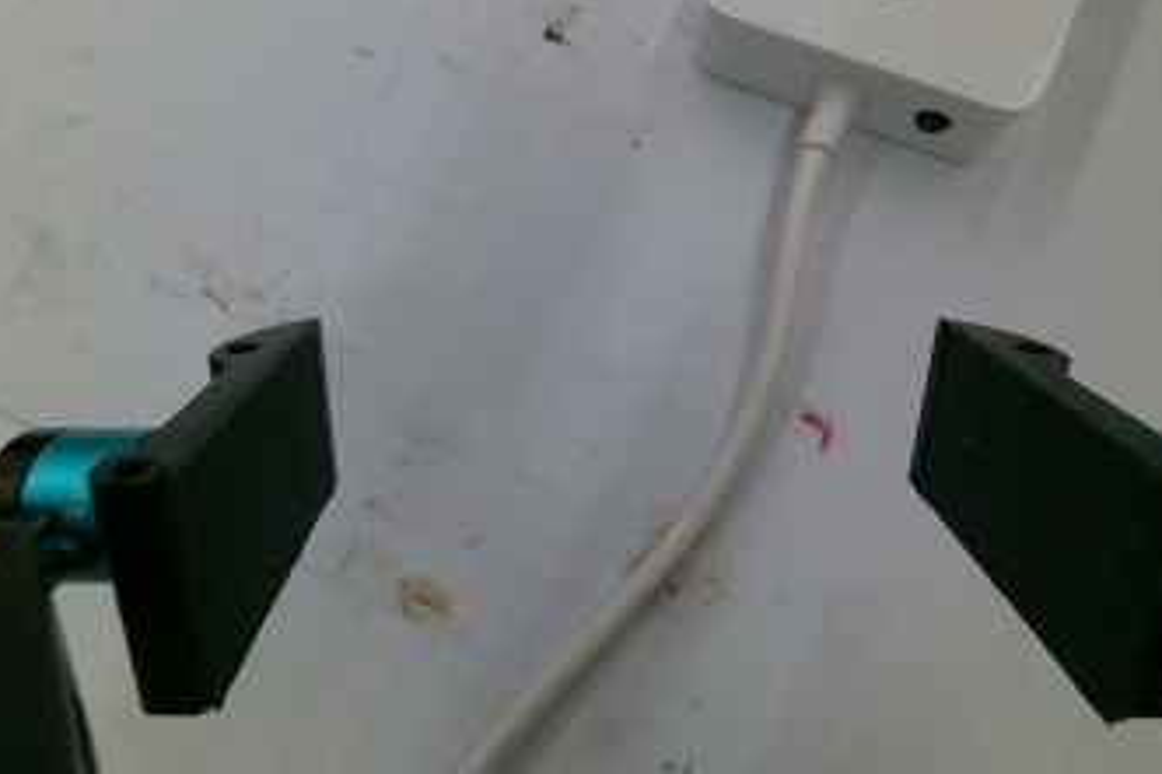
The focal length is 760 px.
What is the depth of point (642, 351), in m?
0.207
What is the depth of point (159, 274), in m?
0.226
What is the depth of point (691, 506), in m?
0.194
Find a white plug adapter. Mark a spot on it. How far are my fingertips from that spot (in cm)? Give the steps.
Where the fingertips would meet: at (621, 404), depth ~ 11.4 cm
White plug adapter: at (925, 15), depth ~ 18.5 cm
Ahead = object depth - fingertip depth = 18.5 - 11.4 = 7.1 cm
Right of the fingertips ~ 8.1 cm
Down from the fingertips ~ -9.0 cm
Straight-line distance = sqrt(ahead**2 + right**2 + down**2) = sqrt(7.1**2 + 8.1**2 + (-9.0)**2) = 14.0 cm
